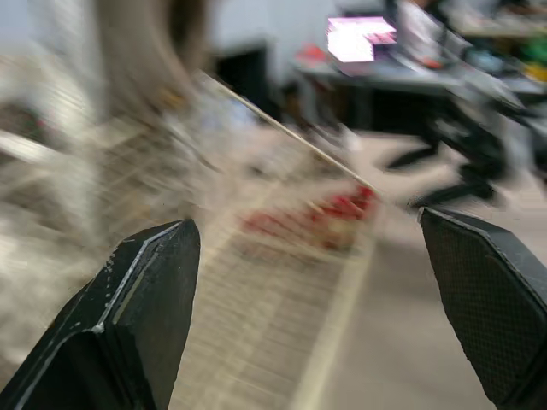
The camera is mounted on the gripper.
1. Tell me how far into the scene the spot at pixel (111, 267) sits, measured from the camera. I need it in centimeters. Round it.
about 7 cm
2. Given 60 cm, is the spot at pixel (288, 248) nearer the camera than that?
yes
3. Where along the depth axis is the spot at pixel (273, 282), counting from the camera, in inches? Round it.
about 13 in
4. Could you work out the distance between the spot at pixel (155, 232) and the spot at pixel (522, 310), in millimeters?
about 77 mm
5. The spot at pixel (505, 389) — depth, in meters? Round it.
about 0.06 m
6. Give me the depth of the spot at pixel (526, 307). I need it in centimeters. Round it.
about 6 cm
